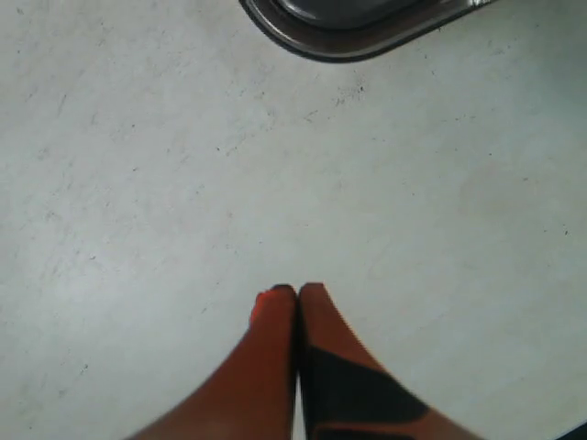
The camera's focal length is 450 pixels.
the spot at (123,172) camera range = 10.1 inches
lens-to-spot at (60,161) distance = 10.2 inches
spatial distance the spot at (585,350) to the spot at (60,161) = 12.2 inches
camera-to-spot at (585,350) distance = 9.8 inches
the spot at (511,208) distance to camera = 9.4 inches
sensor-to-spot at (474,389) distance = 10.2 inches
